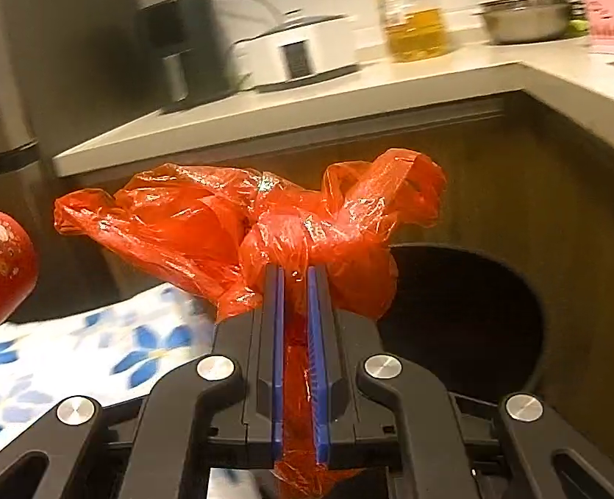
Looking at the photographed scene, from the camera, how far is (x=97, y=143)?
0.932 metres

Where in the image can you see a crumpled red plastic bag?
[251,224]

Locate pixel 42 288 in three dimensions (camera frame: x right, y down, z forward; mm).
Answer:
(-638, 120, 973)

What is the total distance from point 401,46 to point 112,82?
2.614ft

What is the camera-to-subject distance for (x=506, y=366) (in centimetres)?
32.3

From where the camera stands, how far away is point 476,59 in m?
0.786

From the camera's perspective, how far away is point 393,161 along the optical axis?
0.156 metres

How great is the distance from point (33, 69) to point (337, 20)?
0.732 metres

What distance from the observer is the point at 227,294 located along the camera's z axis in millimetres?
134

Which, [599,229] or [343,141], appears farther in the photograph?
[343,141]

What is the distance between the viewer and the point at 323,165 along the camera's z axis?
0.833 metres

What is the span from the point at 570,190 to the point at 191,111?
0.839 meters

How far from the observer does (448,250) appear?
0.360m

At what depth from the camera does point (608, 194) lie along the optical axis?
0.452m

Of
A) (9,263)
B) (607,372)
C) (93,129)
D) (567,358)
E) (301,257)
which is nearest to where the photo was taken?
(301,257)

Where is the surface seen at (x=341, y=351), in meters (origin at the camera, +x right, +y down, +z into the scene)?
(0.007, 0.021, 0.090)

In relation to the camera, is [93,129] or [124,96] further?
[124,96]

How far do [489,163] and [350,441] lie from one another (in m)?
0.790
